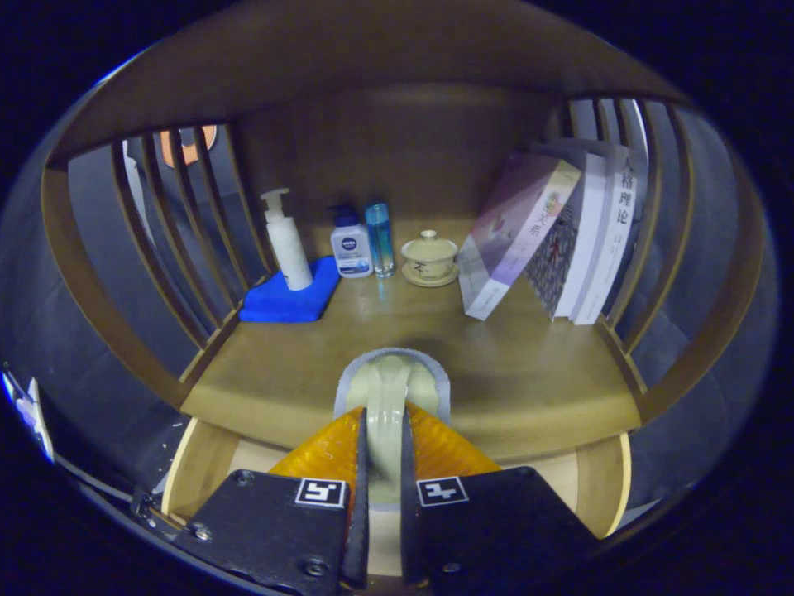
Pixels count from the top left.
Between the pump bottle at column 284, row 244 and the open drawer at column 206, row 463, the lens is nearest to the open drawer.
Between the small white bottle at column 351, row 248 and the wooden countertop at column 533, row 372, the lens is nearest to the wooden countertop.
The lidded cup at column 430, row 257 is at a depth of 14.1 inches.
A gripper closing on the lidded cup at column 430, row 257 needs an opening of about 2.8 inches.
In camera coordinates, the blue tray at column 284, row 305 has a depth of 14.3 inches.
